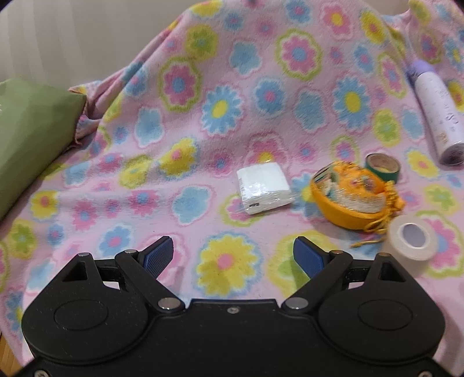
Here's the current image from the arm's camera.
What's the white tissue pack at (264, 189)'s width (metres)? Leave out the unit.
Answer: 0.048
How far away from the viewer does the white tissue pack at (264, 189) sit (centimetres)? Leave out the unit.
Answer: 20.9
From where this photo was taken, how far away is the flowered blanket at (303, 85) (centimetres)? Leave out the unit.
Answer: 25.6
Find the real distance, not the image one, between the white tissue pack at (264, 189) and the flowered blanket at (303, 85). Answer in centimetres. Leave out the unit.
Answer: 15.9
